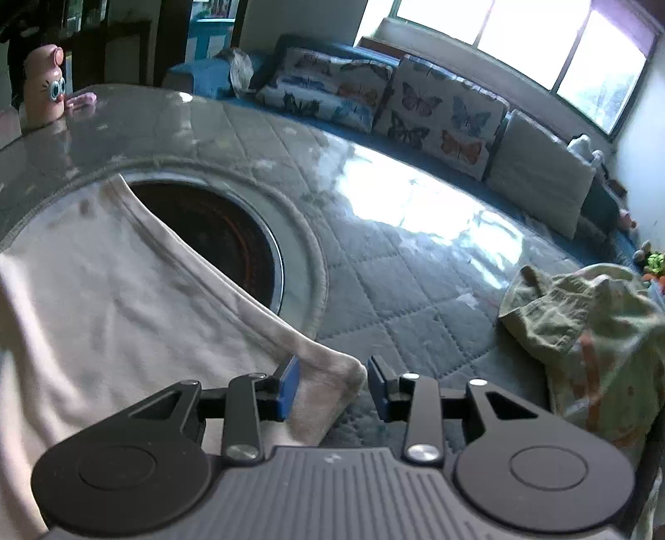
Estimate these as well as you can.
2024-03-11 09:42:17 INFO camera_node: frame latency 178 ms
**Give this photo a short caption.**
Gripper at a cloth-draped table

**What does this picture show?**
A black gripper reaches toward a pale cloth on a shiny, quilted-looking table with a round dark centre, with a blue sofa and patterned cushions under a window behind it.

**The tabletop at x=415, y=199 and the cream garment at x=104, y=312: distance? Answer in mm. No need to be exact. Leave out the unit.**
338

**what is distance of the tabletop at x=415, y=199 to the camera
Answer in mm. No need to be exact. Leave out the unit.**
353

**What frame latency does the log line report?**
The log line reports a frame latency of 178 ms.

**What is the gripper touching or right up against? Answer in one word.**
Cloth

